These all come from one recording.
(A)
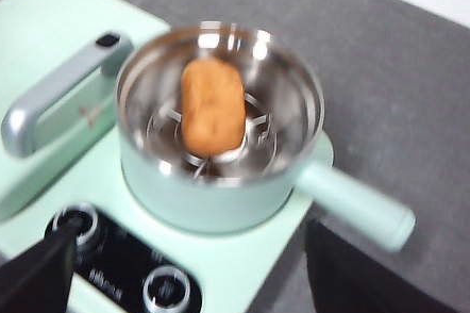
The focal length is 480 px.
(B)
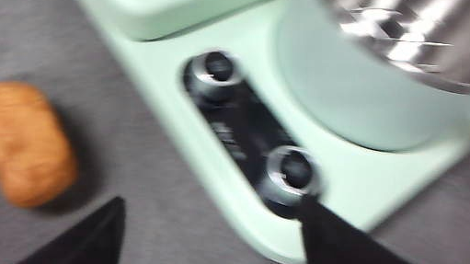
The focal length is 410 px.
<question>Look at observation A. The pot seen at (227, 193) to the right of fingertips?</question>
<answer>Yes.</answer>
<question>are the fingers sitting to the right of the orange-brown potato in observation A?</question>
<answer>No.</answer>
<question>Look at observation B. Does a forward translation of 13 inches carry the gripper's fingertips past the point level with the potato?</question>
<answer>Yes.</answer>
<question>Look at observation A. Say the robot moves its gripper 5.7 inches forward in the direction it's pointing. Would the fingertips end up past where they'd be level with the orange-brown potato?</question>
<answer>No.</answer>
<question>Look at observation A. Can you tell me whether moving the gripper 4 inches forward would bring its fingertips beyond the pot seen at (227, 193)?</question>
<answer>No.</answer>
